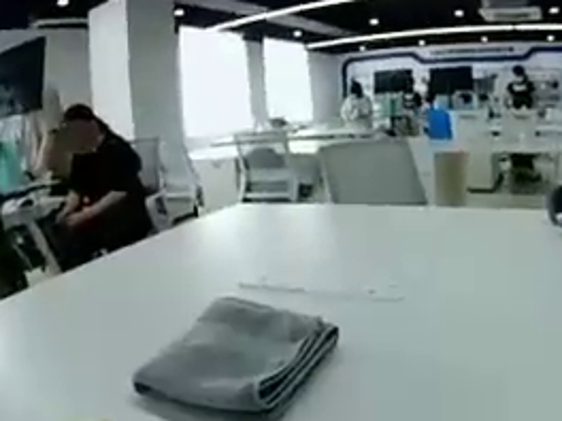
Roughly how much farther back than the point at (486, 239) is the point at (477, 177) (cm)?
330.2

Roughly how much farther back than the point at (254, 239) is the point at (222, 194) (cm)?
245.8

Roughly how much farther back than the point at (533, 262) is the point at (365, 226) (cm)?
37.6

How far is the point at (486, 239) located from the point at (222, 194) (cm)?
280.7

